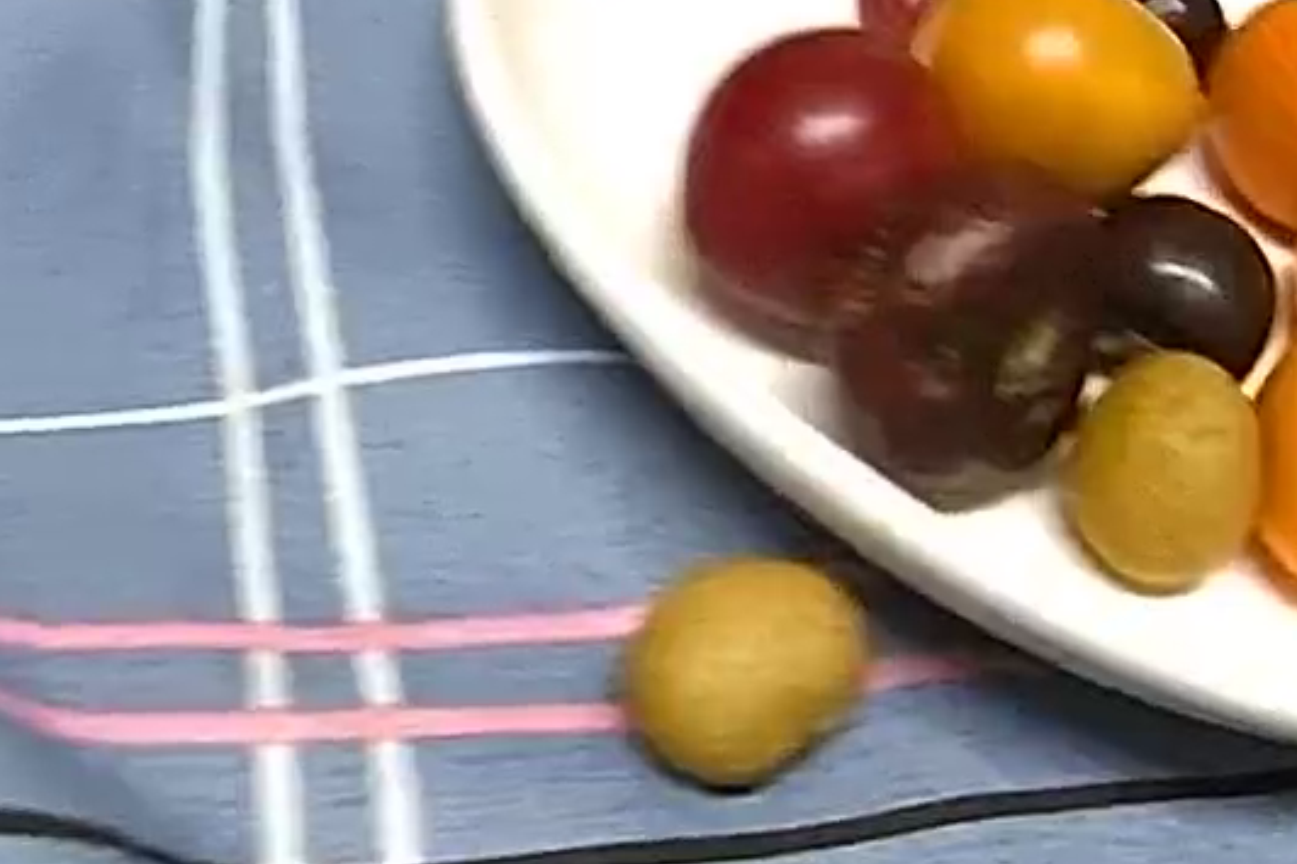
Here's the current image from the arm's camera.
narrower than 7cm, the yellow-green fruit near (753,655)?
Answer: yes
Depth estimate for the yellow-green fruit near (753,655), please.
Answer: In camera coordinates, the yellow-green fruit near (753,655) has a depth of 16.2cm.
